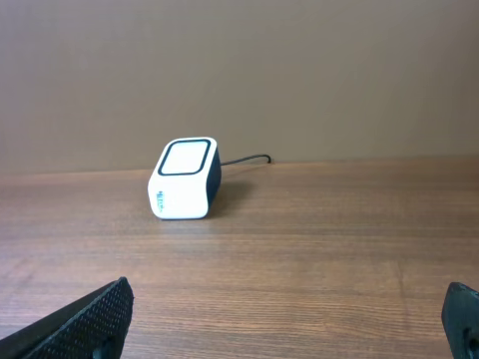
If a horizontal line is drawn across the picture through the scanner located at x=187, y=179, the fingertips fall below it.
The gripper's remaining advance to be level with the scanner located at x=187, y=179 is 13.9 in.
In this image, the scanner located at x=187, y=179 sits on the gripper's left.
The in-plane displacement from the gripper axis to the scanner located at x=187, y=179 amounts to 5.8 in to the left and 5.0 in down.
